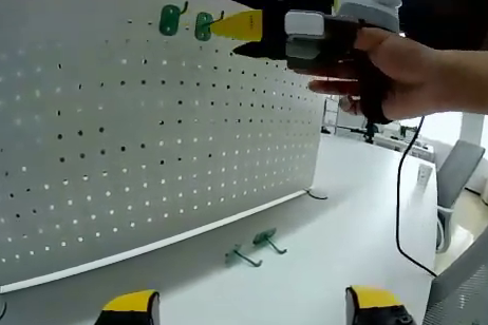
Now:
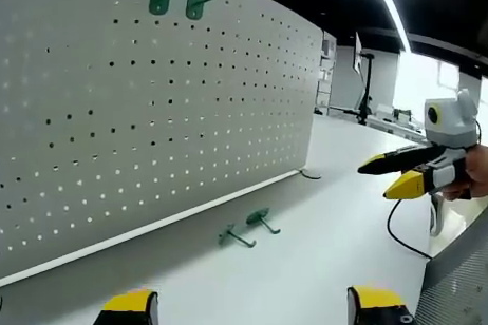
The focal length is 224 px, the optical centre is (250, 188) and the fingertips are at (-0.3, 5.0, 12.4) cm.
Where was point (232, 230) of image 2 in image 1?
[238, 250]
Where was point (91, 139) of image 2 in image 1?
[101, 156]
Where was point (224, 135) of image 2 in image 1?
[232, 156]
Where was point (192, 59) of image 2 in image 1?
[201, 80]
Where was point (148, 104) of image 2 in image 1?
[157, 124]
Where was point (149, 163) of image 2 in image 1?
[158, 181]
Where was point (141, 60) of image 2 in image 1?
[151, 80]
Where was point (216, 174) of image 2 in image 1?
[223, 194]
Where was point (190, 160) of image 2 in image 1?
[198, 180]
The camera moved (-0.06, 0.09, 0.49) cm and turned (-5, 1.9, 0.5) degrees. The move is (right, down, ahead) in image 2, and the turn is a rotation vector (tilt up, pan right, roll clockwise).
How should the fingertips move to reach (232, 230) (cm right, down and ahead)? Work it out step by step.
Same point in image 1: (238, 250)
Lens distortion: small
Without the rotation = (238, 250) rotated by (5, -1.9, -0.5) degrees = (231, 230)
Disparity in x = 231 - 232 = -1 px, too small to triangulate
Estimated depth: about 32.8 cm
Right of the camera: about -2.7 cm
Down from the camera: about 6.3 cm
Offset = (right, down, depth) - fingertips = (-2.7, 6.3, 32.8) - (-0.3, 5.0, 12.4) = (-2.4, 1.3, 20.4) cm
Between the fingers? no
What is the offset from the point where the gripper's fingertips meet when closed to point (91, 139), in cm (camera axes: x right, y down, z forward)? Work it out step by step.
Same point in image 1: (101, 156)
Lens distortion: too large to triangulate
Estimated depth: about 20.0 cm
Right of the camera: about -17.9 cm
Down from the camera: about -5.4 cm
Offset = (right, down, depth) - fingertips = (-17.9, -5.4, 20.0) - (-0.3, 5.0, 12.4) = (-17.6, -10.4, 7.6) cm
Between the fingers? no
